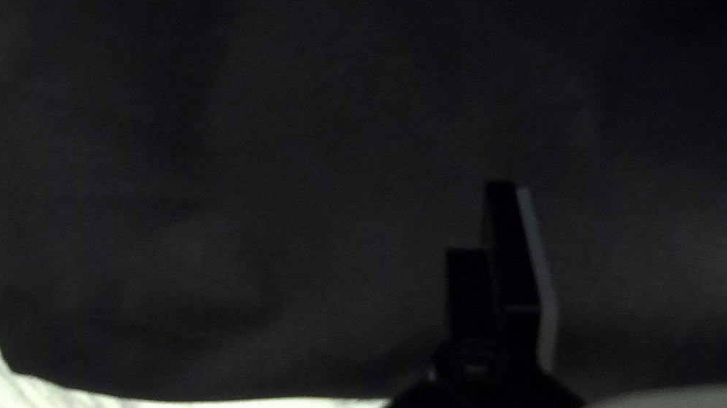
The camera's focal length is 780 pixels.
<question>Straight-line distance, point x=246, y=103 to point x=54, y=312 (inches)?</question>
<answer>around 5 inches</answer>
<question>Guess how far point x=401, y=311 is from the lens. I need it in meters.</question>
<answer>around 0.22 meters</answer>
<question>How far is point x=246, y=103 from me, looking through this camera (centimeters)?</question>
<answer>around 20 centimeters</answer>
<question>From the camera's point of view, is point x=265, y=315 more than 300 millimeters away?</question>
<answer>no</answer>
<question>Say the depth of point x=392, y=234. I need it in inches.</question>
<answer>around 8 inches</answer>
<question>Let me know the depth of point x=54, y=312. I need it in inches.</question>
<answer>around 11 inches</answer>
